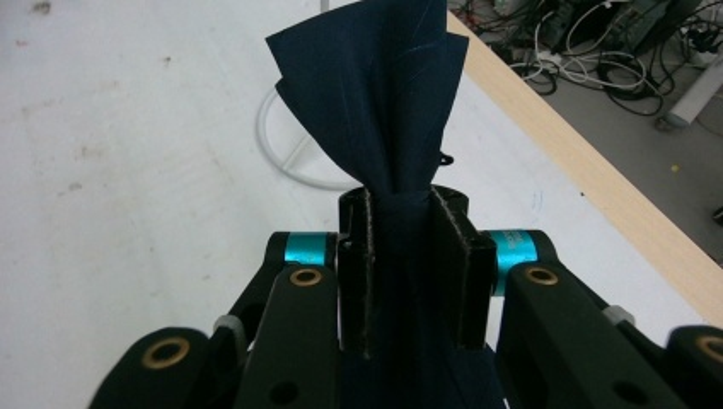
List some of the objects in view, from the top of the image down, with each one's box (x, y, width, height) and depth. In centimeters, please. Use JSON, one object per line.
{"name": "white power strip", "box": [689, 51, 29, 17], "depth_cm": 139.0}
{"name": "white cable", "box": [256, 89, 104, 102], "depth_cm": 28.8}

